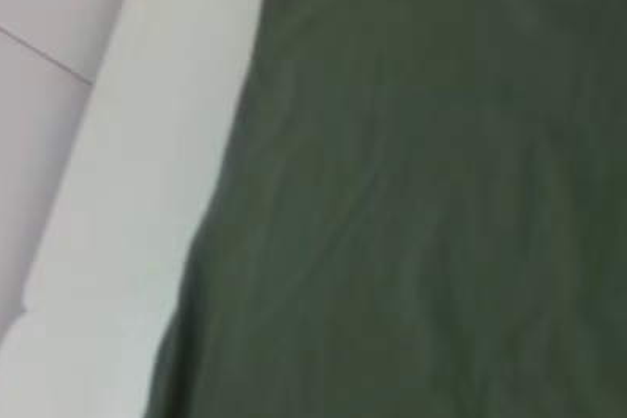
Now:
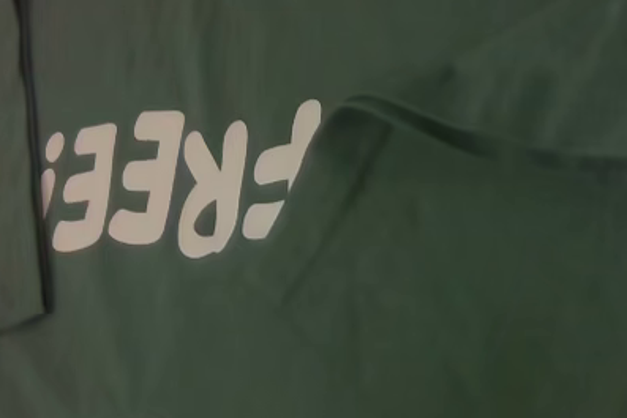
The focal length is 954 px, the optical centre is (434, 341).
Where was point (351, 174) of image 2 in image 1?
out of view
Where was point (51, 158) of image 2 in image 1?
out of view
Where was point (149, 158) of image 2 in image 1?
out of view
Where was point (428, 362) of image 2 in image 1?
out of view
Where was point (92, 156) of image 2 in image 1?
out of view
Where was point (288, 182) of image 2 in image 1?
out of view
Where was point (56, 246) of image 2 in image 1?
out of view
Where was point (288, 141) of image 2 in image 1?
out of view
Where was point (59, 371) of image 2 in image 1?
out of view
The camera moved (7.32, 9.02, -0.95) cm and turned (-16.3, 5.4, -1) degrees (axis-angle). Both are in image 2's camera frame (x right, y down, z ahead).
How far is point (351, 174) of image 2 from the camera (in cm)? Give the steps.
Same point in image 1: out of view, so can't triangulate
Estimated depth ≈ 30.7 cm
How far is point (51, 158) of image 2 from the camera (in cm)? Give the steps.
Same point in image 1: out of view, so can't triangulate
Estimated depth ≈ 42.3 cm
